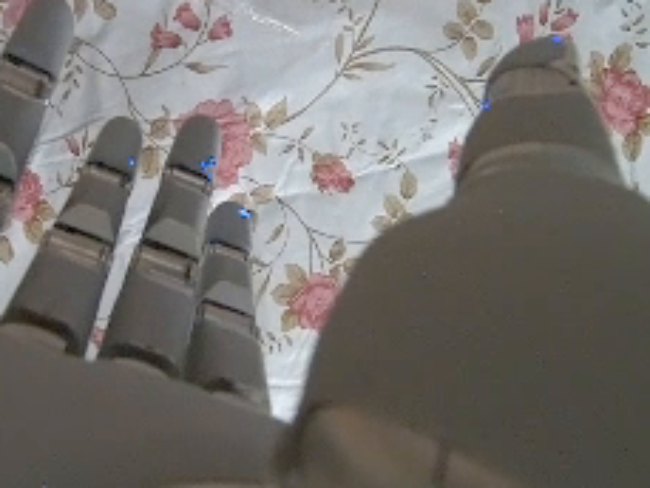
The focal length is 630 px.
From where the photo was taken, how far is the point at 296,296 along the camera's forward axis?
643mm

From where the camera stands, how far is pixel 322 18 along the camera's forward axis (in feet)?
1.955

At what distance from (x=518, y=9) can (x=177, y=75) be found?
0.324 m

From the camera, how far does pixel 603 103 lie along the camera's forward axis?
2.196 feet

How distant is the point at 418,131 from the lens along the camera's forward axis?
2.112 feet

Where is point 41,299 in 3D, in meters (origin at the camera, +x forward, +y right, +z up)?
(0.111, -0.054, -0.010)

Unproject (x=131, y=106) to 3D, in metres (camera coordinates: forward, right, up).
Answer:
(0.571, -0.185, 0.121)

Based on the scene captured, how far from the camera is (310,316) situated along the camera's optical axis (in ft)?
2.133

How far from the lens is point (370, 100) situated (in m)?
0.625

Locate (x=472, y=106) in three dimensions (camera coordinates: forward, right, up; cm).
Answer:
(64.4, 13.3, 12.4)

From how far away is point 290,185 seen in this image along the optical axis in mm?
626

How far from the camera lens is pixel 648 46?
0.665 meters

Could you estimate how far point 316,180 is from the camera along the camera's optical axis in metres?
0.633
